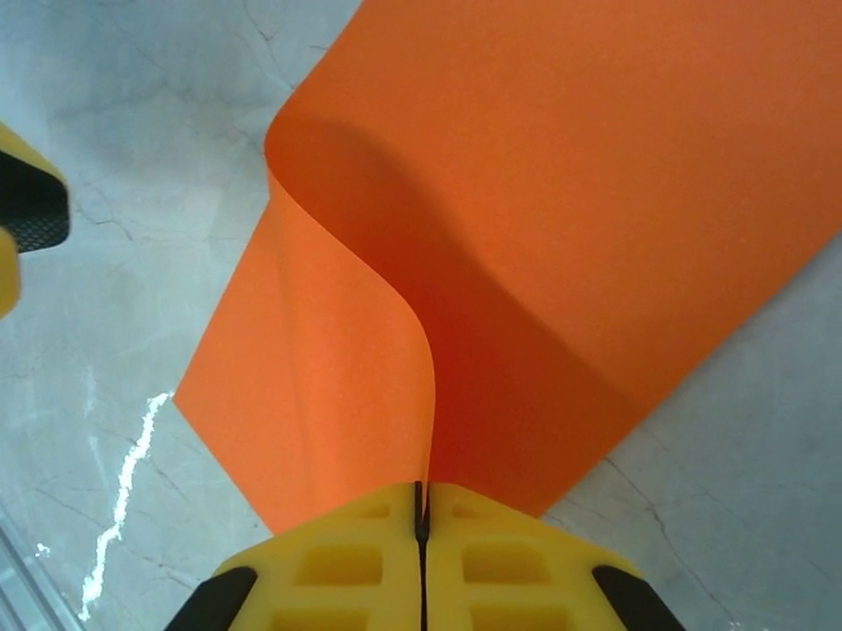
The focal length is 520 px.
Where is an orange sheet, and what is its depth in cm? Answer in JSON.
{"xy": [583, 184], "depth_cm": 8.9}
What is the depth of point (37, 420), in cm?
20.3
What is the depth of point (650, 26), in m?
0.08
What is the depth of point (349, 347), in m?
0.11
